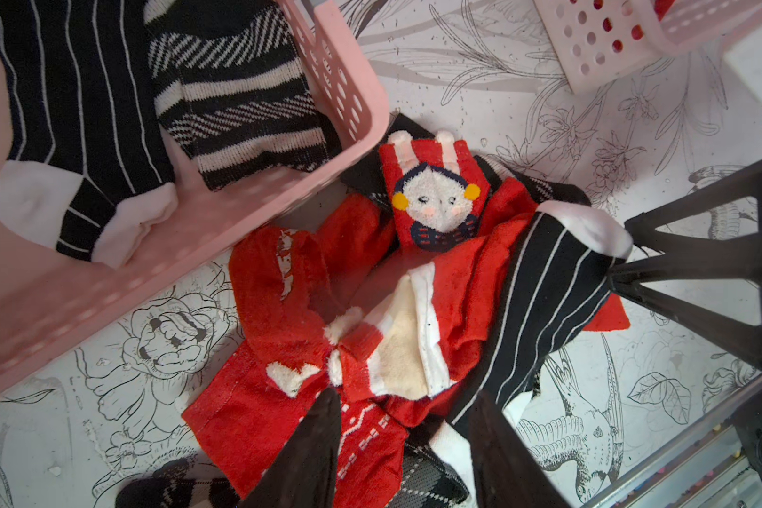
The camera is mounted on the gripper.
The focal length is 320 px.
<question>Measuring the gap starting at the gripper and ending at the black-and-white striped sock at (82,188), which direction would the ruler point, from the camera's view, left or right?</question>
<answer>left</answer>
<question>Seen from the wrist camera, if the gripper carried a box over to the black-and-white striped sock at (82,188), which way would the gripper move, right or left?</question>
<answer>left</answer>
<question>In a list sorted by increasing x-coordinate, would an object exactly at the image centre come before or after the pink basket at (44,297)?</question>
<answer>after</answer>
